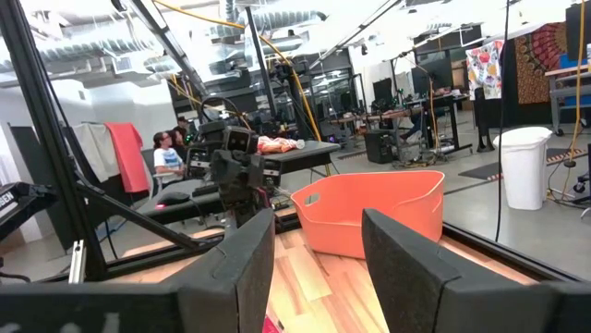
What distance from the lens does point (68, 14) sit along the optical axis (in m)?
3.520

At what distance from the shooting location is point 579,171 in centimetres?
281.2

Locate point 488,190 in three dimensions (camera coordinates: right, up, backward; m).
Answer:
(1.893, -0.211, -2.884)

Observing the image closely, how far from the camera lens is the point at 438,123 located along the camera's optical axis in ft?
15.184

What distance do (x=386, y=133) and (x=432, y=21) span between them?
2.156m

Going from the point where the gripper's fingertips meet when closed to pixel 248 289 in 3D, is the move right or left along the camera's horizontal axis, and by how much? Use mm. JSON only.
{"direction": "left", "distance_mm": 21}

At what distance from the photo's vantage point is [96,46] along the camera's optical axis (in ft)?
12.706

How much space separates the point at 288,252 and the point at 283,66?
97.2 centimetres

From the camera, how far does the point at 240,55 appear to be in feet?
16.152

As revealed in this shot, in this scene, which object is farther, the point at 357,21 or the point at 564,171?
the point at 357,21

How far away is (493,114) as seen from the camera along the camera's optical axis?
14.378ft

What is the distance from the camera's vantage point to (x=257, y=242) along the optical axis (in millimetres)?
76

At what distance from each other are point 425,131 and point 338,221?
4.205 m

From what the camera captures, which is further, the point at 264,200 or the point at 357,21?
the point at 357,21

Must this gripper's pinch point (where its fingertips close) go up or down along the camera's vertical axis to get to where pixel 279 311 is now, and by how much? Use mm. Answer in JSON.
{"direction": "down", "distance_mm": 197}

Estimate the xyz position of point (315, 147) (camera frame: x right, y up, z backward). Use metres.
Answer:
(0.084, 0.079, -1.145)

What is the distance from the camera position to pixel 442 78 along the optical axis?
439.9 cm

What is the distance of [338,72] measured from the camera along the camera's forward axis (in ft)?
17.677

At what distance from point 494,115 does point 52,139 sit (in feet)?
16.970

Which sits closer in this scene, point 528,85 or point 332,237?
point 332,237

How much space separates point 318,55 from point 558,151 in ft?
12.154

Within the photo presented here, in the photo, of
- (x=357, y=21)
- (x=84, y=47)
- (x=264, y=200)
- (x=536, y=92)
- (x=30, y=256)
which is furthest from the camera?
(x=357, y=21)

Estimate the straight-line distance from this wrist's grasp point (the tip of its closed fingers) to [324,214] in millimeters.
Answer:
598

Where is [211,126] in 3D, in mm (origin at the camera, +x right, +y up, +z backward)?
(-172, 88, -626)

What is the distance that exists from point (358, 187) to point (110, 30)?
4485 mm

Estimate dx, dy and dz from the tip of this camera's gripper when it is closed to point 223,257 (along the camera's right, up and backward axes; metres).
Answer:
(-0.027, -0.002, 0.041)

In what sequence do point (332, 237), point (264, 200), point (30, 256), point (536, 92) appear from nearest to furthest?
1. point (332, 237)
2. point (264, 200)
3. point (30, 256)
4. point (536, 92)
